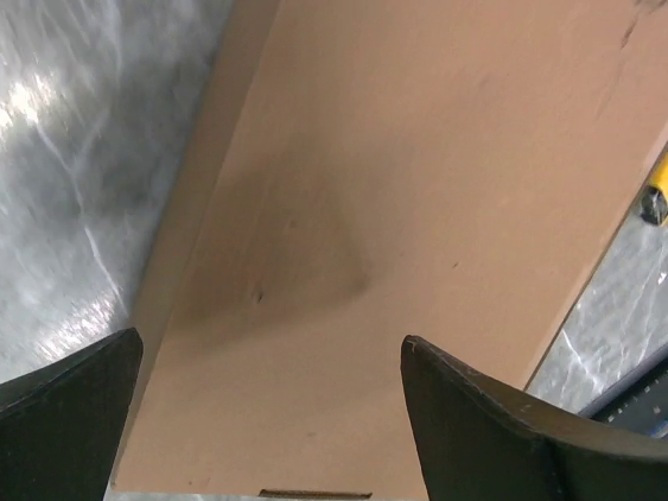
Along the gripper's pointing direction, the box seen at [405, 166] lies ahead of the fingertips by 52 mm.
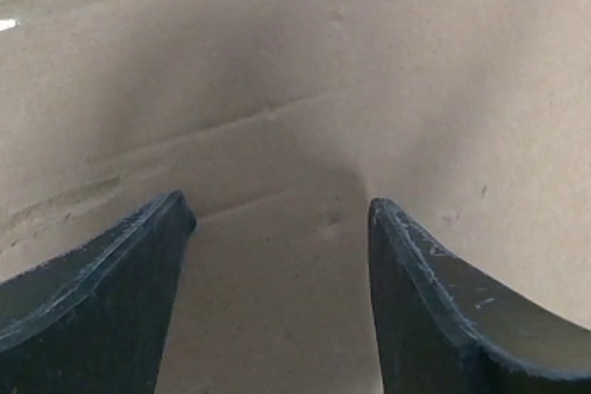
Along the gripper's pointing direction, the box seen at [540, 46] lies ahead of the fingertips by 45 mm.
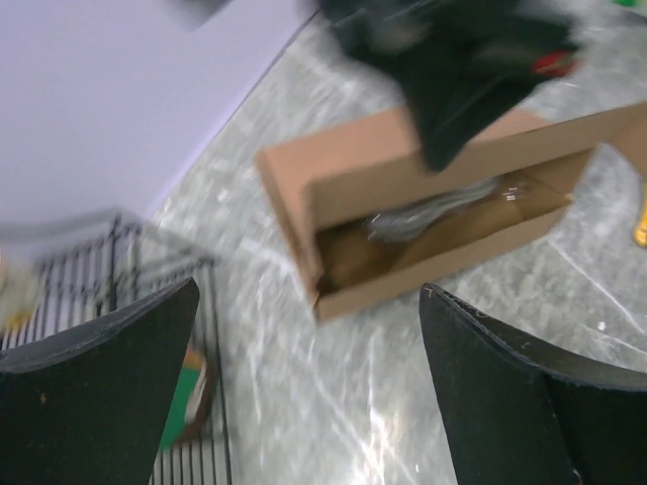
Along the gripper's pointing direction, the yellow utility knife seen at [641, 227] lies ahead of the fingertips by 181 mm.
